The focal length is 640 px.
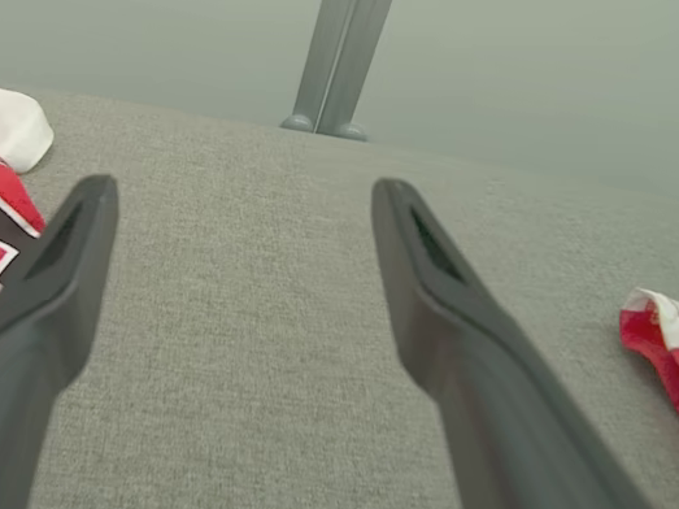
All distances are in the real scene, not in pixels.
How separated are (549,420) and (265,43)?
677 mm

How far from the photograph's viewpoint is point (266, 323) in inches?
10.67

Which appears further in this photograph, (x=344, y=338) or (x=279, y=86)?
(x=279, y=86)

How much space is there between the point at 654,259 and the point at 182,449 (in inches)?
12.48

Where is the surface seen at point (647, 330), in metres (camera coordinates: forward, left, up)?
(0.317, -0.135, -0.032)

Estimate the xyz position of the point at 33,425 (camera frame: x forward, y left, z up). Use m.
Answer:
(0.071, 0.035, -0.020)

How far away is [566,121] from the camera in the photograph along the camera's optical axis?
81.0 cm

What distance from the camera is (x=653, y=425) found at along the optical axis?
11.61 inches

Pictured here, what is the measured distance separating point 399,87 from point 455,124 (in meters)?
0.087

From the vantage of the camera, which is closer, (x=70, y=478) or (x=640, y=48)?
(x=70, y=478)

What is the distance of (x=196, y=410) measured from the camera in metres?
0.229

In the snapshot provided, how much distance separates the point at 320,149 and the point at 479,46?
1.282ft

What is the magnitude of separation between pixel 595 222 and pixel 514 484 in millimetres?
402

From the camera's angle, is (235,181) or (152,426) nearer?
(152,426)

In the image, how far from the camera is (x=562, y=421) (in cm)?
7.3

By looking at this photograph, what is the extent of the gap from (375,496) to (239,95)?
578 mm

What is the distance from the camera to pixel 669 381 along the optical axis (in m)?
0.304

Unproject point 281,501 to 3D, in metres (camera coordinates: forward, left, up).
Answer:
(0.215, 0.020, -0.079)

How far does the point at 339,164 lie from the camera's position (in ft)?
1.356

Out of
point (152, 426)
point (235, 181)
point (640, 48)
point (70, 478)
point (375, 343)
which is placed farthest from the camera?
point (640, 48)

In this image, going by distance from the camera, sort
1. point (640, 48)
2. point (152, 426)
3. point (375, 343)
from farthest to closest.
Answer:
point (640, 48), point (375, 343), point (152, 426)

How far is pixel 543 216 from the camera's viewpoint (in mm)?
426

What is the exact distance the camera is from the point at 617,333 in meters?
0.338
